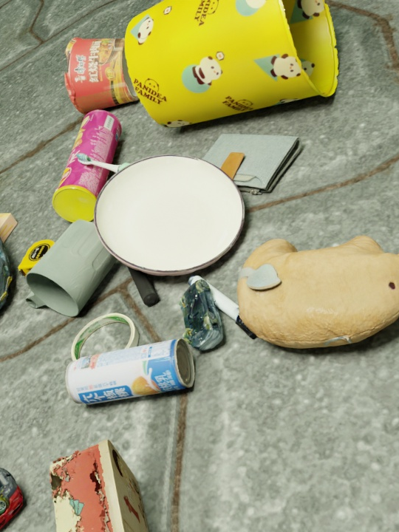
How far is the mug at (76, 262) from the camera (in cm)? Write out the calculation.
Opposite edges: (95, 225), (27, 300)
True size across the view ≈ 13.6 cm
Size in pixels = √((95 - 27)² + (300 - 225)²) = 101 px
Focal length ≈ 680 px
Depth = focal length · true size / size in pixels = 680 · 13.6 / 101 = 91.6 cm
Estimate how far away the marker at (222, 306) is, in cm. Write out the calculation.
Opposite edges: (189, 278), (256, 337)
True size across the view ≈ 10.2 cm
Size in pixels = √((256 - 189)² + (337 - 278)²) = 89 px
Depth = focal length · true size / size in pixels = 680 · 10.2 / 89 = 77.9 cm
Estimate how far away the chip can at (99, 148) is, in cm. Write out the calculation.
Opposite edges: (107, 111), (68, 221)
True size across the view ≈ 18.7 cm
Size in pixels = √((107 - 68)² + (221 - 111)²) = 117 px
Depth = focal length · true size / size in pixels = 680 · 18.7 / 117 = 108.7 cm
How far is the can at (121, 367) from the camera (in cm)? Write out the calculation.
Opposite edges: (66, 386), (194, 361)
True size across the view ≈ 14.2 cm
Size in pixels = √((194 - 66)² + (386 - 361)²) = 130 px
Depth = focal length · true size / size in pixels = 680 · 14.2 / 130 = 74.3 cm
